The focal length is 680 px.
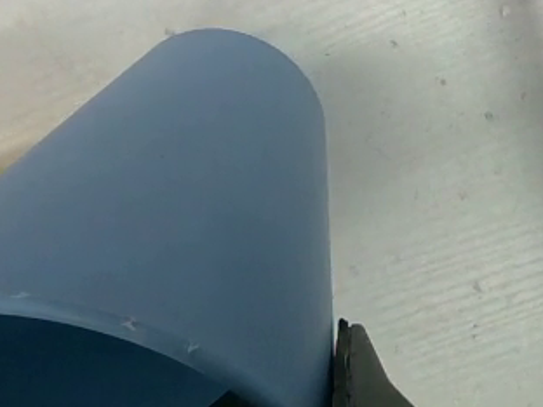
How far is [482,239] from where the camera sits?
23.8 centimetres

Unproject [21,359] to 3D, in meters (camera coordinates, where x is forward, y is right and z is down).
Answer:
(0.137, -0.049, 0.031)

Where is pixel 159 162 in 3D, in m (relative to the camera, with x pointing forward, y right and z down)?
(0.117, -0.018, -0.007)

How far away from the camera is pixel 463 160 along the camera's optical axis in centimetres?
23.4

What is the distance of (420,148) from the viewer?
0.235m

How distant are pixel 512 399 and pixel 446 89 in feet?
0.392

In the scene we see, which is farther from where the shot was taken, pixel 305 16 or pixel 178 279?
pixel 305 16

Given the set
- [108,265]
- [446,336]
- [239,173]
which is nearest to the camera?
[108,265]

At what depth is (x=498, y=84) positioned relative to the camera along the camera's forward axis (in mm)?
227

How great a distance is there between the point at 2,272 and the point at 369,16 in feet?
0.566

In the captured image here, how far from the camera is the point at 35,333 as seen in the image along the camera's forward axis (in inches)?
5.54

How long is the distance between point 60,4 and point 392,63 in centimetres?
11.4

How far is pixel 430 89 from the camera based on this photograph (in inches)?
9.09

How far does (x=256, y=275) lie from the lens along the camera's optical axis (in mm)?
103

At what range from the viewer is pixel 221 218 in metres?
0.109

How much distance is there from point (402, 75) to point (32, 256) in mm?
168

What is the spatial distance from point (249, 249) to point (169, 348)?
2.6cm

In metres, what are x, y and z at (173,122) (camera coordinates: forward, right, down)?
(0.133, -0.018, -0.015)

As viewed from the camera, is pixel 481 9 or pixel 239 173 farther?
pixel 481 9

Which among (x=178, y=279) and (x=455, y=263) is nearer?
(x=178, y=279)

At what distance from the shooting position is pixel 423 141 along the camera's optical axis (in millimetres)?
234

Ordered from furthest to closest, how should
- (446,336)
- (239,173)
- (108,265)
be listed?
(446,336) → (239,173) → (108,265)

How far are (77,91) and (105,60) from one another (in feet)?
0.049
